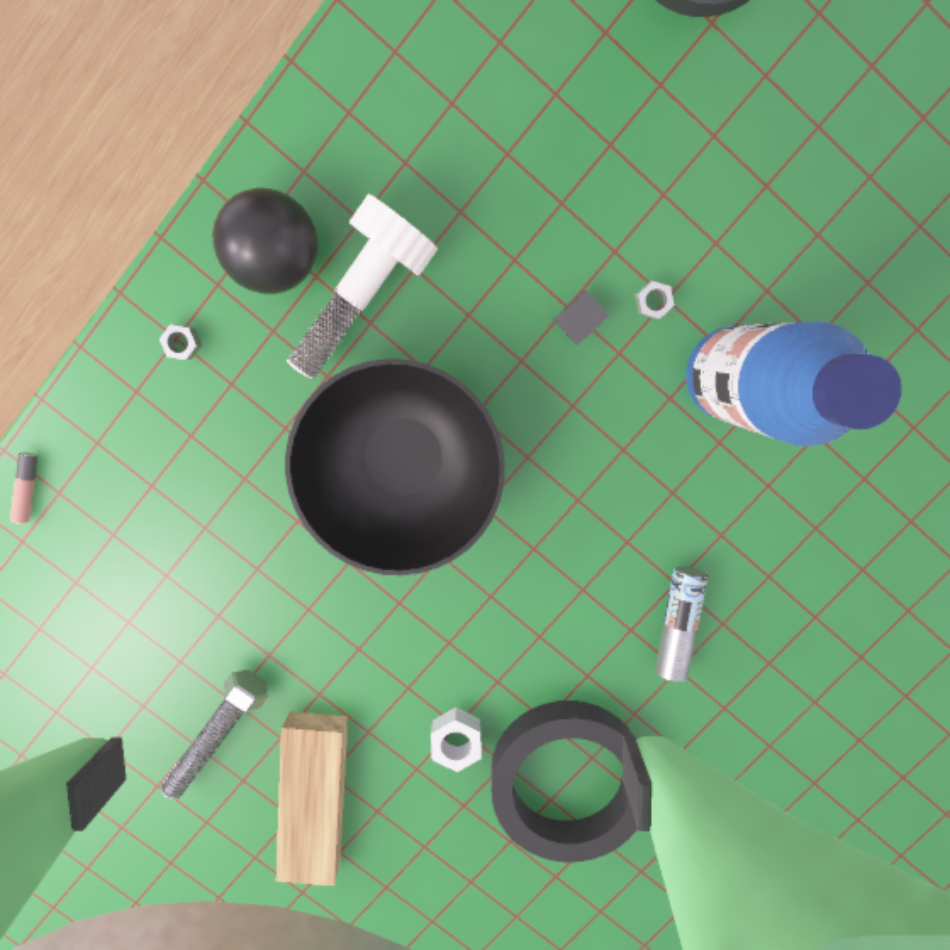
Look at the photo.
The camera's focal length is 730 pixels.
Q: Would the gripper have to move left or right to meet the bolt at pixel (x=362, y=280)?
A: Easy: left.
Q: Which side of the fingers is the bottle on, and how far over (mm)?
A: Close to 152 millimetres to the right.
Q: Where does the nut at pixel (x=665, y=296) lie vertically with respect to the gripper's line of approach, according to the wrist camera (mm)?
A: A correction of 98 millimetres up.
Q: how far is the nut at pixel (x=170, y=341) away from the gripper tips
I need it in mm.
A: Close to 384 millimetres.
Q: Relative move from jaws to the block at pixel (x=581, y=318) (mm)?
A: Approximately 73 millimetres to the right, 85 millimetres up and 330 millimetres forward.
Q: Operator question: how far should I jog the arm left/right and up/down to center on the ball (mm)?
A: The move is 98 millimetres to the left and 123 millimetres up.
